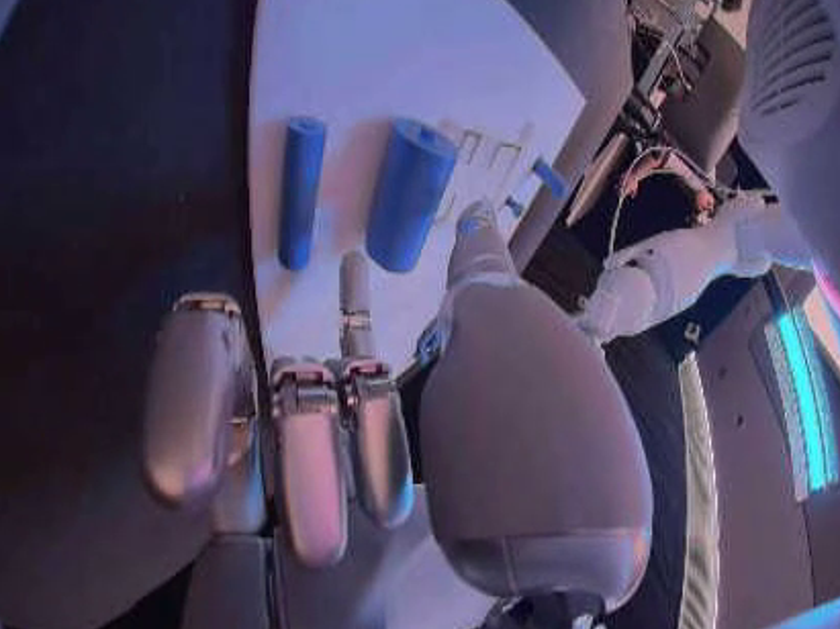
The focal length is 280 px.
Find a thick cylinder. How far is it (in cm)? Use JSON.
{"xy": [411, 195], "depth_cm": 12.3}
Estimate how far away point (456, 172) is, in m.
0.162
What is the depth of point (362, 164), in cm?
12.3
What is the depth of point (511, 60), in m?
0.140
